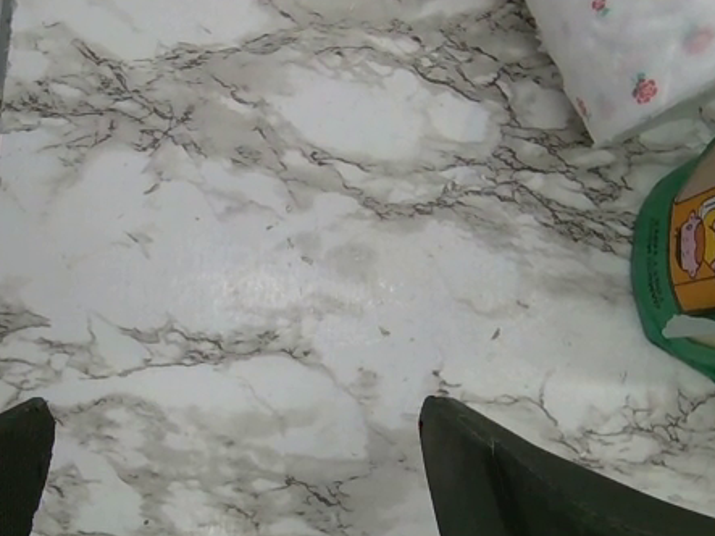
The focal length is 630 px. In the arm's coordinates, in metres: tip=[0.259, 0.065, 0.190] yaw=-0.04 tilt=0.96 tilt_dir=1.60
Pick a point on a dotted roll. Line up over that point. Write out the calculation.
Dotted roll: at (649, 18)
Spot straight below the gripper: (285, 396)
Offset right in the picture ≈ 0.144 m
Offset up in the picture ≈ 0.142 m
Picture right, in the arm's axes = (cos(yaw), sin(yaw)) = (cos(-0.04), sin(-0.04)) = (0.999, -0.040)
Picture up, in the arm's axes = (-sin(yaw), cos(yaw)) = (0.040, 0.999)
Move = offset right × picture right + offset up × picture up = 0.144 × (0.999, -0.040) + 0.142 × (0.040, 0.999) = (0.150, 0.136) m
Goal = tip + move = (0.259, 0.065) + (0.150, 0.136) = (0.409, 0.201) m
Distance to move = √(0.150² + 0.136²) = 0.202 m
Lined up to begin with (within 0.02 m)? 0.202 ≥ 0.02, so no
